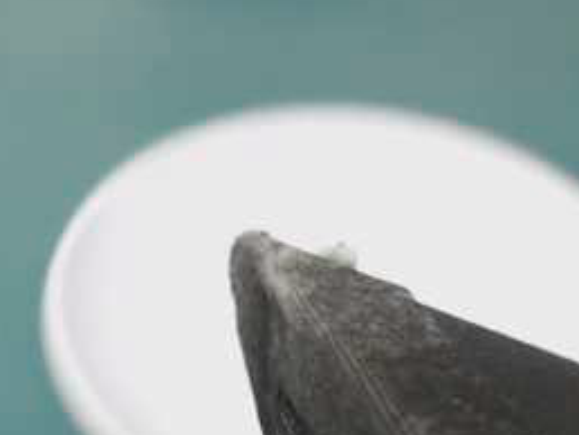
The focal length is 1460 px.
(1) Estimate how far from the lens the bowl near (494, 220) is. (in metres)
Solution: The bowl near (494, 220) sits about 0.431 metres away.
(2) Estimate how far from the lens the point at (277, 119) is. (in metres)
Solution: The point at (277, 119) sits about 0.428 metres away.
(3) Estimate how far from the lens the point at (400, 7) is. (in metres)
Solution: The point at (400, 7) sits about 0.602 metres away.
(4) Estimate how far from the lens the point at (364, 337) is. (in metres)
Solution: The point at (364, 337) sits about 0.115 metres away.
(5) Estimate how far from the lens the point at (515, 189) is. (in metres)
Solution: The point at (515, 189) sits about 0.428 metres away.
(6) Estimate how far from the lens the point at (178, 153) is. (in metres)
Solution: The point at (178, 153) sits about 0.414 metres away.
